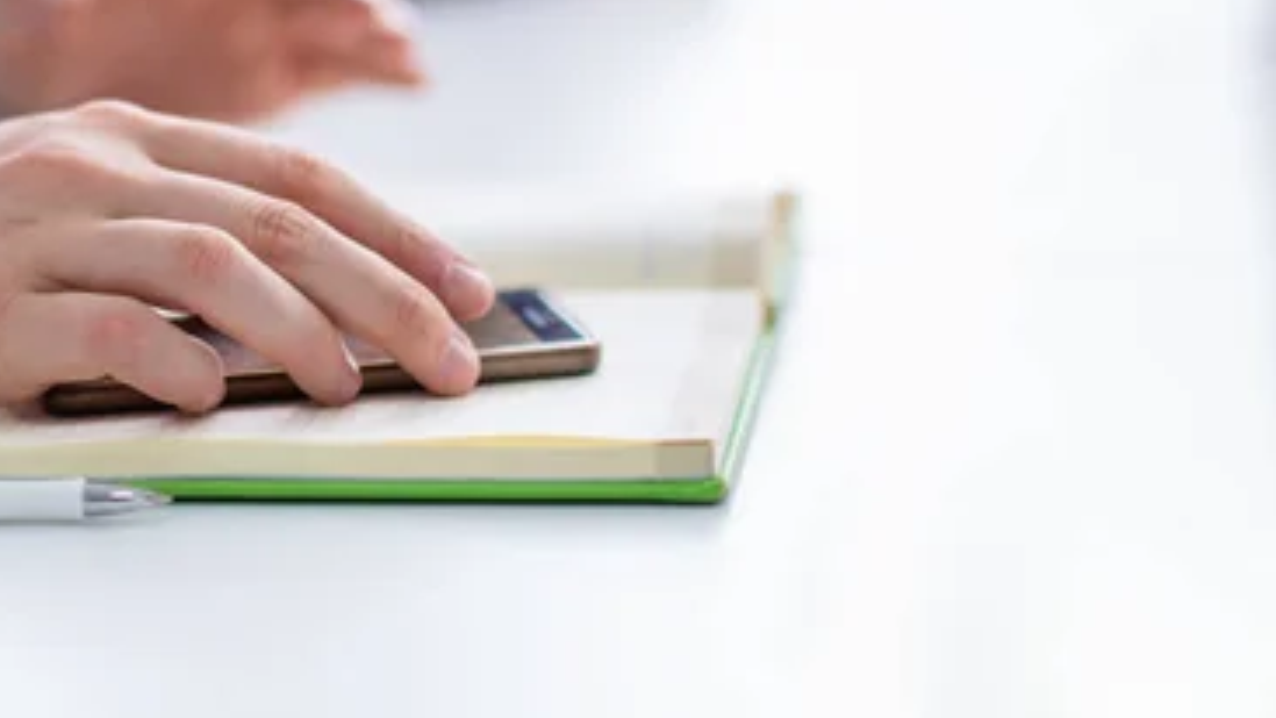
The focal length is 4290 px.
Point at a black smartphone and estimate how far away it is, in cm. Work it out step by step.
Position in the image: (266, 381)
Edges: (43, 402), (594, 339)
Size in the image = √((594 - 43)² + (402 - 339)²) = 555 px
Physical size ≈ 13.8 cm
Distance from the camera = focal length × physical size / size in the image = 4290 × 13.8 / 555 = 106.7 cm
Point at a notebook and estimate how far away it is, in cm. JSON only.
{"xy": [423, 444], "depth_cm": 101.5}
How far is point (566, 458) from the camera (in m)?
1.012
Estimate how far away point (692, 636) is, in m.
0.938
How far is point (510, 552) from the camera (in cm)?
98.7
